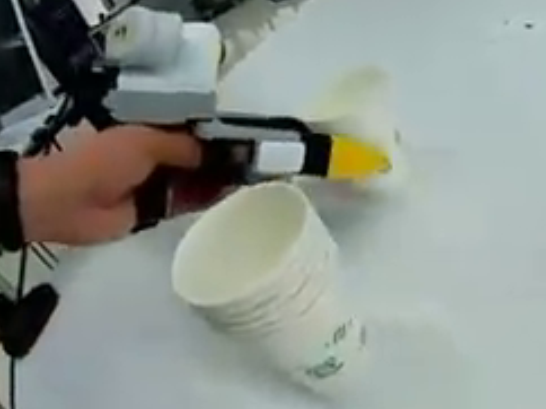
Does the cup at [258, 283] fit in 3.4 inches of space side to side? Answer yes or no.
yes
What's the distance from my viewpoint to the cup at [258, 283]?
7.6 inches.
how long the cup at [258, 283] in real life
4.4 inches end to end.
